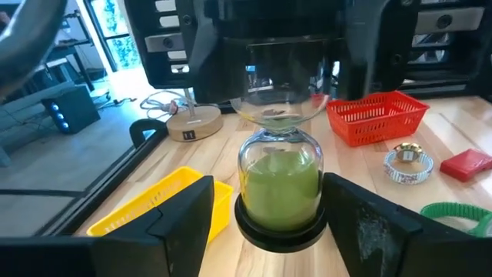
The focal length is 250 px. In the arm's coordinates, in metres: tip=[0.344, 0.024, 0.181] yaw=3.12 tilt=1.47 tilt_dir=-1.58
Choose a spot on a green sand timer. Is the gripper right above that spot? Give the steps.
Green sand timer: at (284, 98)
Where the gripper would land: (270, 184)
Error right in the picture ≈ 0.009 m
Error up in the picture ≈ -0.008 m (as if seen from straight overhead; perspective puts the point's pixel above the landing spot)
Picture right, in the arm's axes = (cos(yaw), sin(yaw)) = (cos(3.12), sin(3.12)) = (-1.000, 0.022)
Picture up, in the arm's axes = (-sin(yaw), cos(yaw)) = (-0.022, -1.000)
Move = error right · picture right + error up · picture up = 0.009 · (-1.000, 0.022) + (-0.008) · (-0.022, -1.000) = (-0.009, 0.008) m
Target = tip + move = (0.344, 0.024) + (-0.009, 0.008) = (0.335, 0.032) m
Length of the move = √((-0.009)² + 0.008²) = 0.012 m
Lined up (within 0.02 m)? 0.012 < 0.02, so yes
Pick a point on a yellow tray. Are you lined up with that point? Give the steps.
Yellow tray: at (185, 175)
Where the gripper would land: (270, 184)
Error right in the picture ≈ -0.127 m
Error up in the picture ≈ 0.230 m
Picture right, in the arm's axes = (cos(yaw), sin(yaw)) = (cos(3.12), sin(3.12)) = (-1.000, 0.022)
Picture up, in the arm's axes = (-sin(yaw), cos(yaw)) = (-0.022, -1.000)
Move = error right · picture right + error up · picture up = -0.127 · (-1.000, 0.022) + 0.230 · (-0.022, -1.000) = (0.122, -0.233) m
Target = tip + move = (0.344, 0.024) + (0.122, -0.233) = (0.466, -0.209) m
Length of the move = √(0.122² + (-0.233)²) = 0.263 m
Lined up (within 0.02 m)? 0.263 ≥ 0.02, so no
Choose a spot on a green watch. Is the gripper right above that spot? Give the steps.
Green watch: at (434, 211)
Where the gripper would land: (270, 184)
Error right in the picture ≈ 0.191 m
Error up in the picture ≈ 0.140 m (as if seen from straight overhead; perspective puts the point's pixel below the landing spot)
Picture right, in the arm's axes = (cos(yaw), sin(yaw)) = (cos(3.12), sin(3.12)) = (-1.000, 0.022)
Picture up, in the arm's axes = (-sin(yaw), cos(yaw)) = (-0.022, -1.000)
Move = error right · picture right + error up · picture up = 0.191 · (-1.000, 0.022) + 0.140 · (-0.022, -1.000) = (-0.194, -0.136) m
Target = tip + move = (0.344, 0.024) + (-0.194, -0.136) = (0.150, -0.112) m
Length of the move = √((-0.194)² + (-0.136)²) = 0.237 m
Lined up (within 0.02 m)? 0.237 ≥ 0.02, so no
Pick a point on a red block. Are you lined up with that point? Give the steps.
Red block: at (472, 161)
Where the gripper would land: (270, 184)
Error right in the picture ≈ 0.288 m
Error up in the picture ≈ 0.211 m
Picture right, in the arm's axes = (cos(yaw), sin(yaw)) = (cos(3.12), sin(3.12)) = (-1.000, 0.022)
Picture up, in the arm's axes = (-sin(yaw), cos(yaw)) = (-0.022, -1.000)
Move = error right · picture right + error up · picture up = 0.288 · (-1.000, 0.022) + 0.211 · (-0.022, -1.000) = (-0.293, -0.205) m
Target = tip + move = (0.344, 0.024) + (-0.293, -0.205) = (0.051, -0.181) m
Length of the move = √((-0.293)² + (-0.205)²) = 0.358 m
Lined up (within 0.02 m)? 0.358 ≥ 0.02, so no
